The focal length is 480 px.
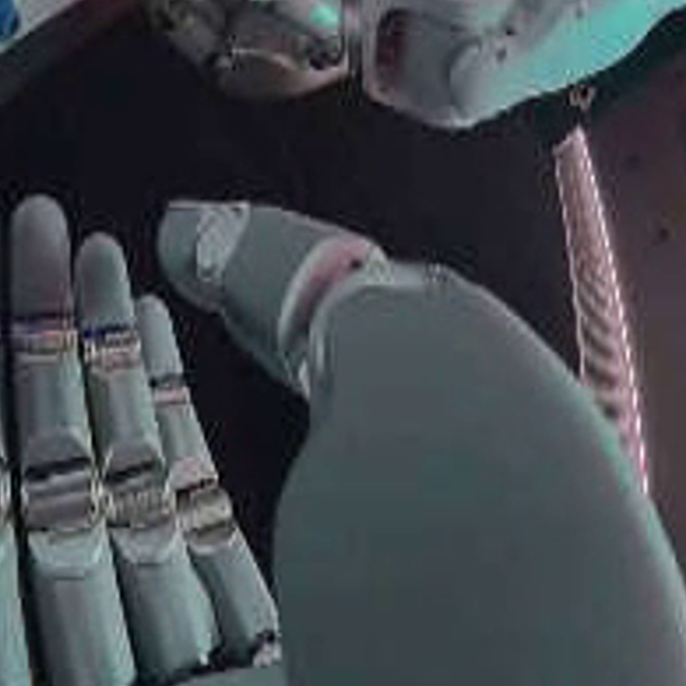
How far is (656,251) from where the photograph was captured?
6.198ft

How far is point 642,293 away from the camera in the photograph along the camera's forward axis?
74.32 inches

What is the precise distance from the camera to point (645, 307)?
1.841 m

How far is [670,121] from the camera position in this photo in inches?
80.37
